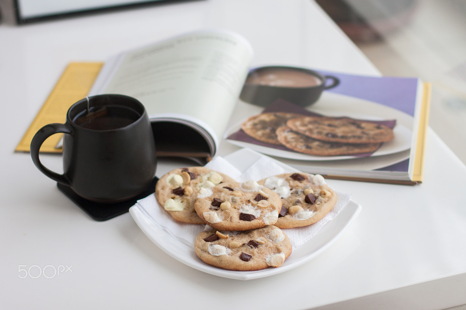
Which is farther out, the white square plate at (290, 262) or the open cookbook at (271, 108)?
The open cookbook

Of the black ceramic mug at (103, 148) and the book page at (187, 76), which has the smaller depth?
The black ceramic mug

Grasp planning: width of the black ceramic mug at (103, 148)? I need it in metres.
~0.095 metres

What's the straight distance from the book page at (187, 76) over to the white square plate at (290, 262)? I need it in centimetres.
~27.3 centimetres

